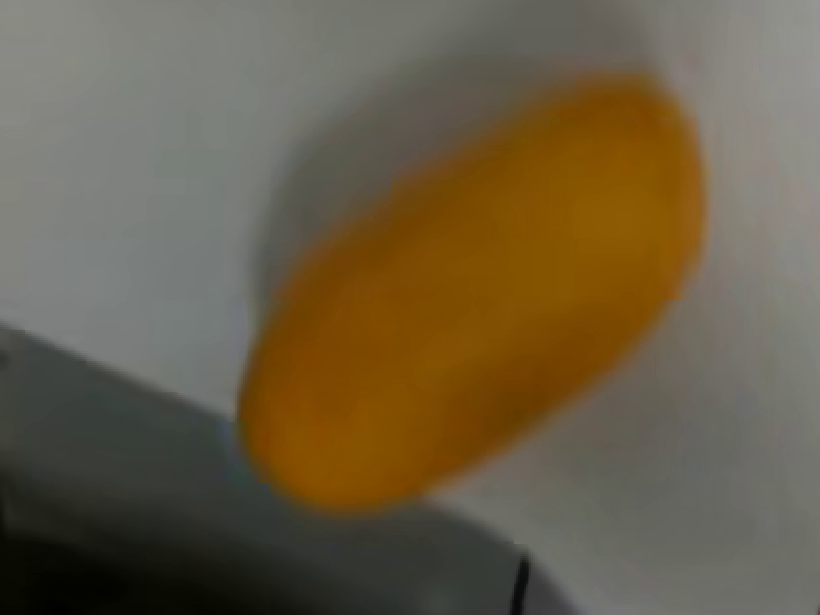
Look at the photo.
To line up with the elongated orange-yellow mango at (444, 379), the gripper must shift right.
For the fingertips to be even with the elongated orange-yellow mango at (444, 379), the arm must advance 0.122 m.
